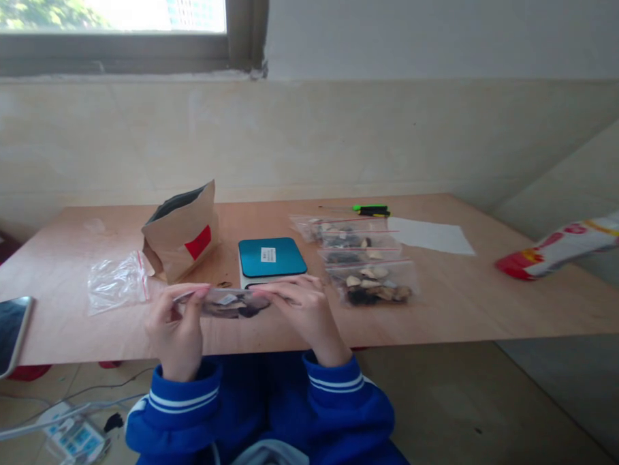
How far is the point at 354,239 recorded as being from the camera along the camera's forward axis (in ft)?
1.717

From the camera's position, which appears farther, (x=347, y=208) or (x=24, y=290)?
(x=347, y=208)

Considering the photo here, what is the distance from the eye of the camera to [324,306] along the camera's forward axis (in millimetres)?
267

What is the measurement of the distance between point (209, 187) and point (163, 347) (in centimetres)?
28.9

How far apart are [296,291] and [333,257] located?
0.228 meters

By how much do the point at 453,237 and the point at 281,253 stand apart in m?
0.437

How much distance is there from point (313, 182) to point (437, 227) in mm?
350

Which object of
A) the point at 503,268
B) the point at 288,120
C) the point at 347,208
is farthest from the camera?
the point at 347,208

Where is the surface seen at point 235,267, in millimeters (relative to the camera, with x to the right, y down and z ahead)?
(-157, 100, 441)

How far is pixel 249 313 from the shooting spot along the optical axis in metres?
0.293

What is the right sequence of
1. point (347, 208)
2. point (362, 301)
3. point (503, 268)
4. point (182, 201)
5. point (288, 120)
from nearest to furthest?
point (182, 201), point (362, 301), point (288, 120), point (503, 268), point (347, 208)

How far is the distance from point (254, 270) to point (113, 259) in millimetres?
312

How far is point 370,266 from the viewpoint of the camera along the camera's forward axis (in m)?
0.470

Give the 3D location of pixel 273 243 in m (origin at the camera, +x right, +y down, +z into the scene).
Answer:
(-0.081, 0.032, 0.481)

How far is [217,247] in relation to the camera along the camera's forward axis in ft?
1.563

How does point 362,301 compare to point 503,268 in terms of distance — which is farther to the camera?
point 503,268

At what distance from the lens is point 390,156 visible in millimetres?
674

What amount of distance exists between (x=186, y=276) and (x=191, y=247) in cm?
12.5

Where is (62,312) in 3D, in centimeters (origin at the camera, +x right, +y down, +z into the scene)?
(-41.6, 18.5, 26.8)

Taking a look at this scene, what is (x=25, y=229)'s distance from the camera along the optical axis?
0.439m

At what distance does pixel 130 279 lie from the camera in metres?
0.345

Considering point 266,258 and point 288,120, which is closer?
point 266,258

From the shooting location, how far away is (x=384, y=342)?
1.240 feet
